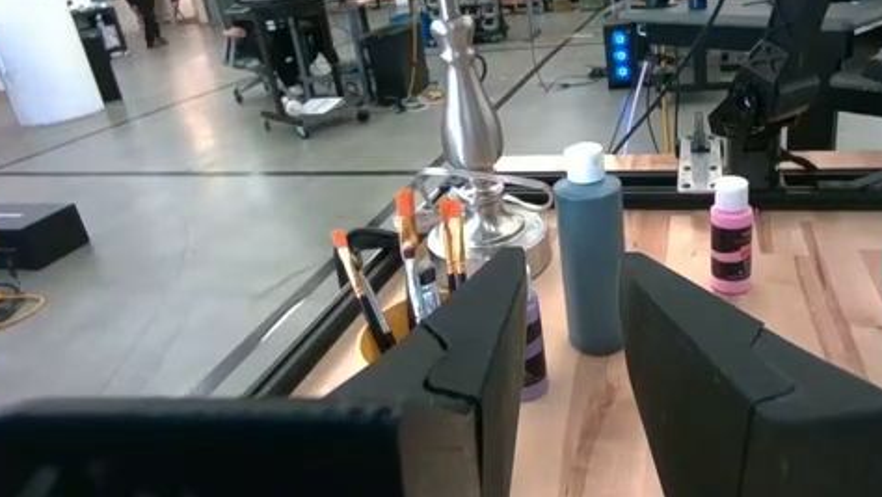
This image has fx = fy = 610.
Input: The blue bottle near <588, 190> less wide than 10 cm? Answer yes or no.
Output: yes
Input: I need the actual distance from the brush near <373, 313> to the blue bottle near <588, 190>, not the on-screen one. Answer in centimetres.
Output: about 16.7 cm
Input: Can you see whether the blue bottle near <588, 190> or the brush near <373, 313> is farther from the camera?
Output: the blue bottle
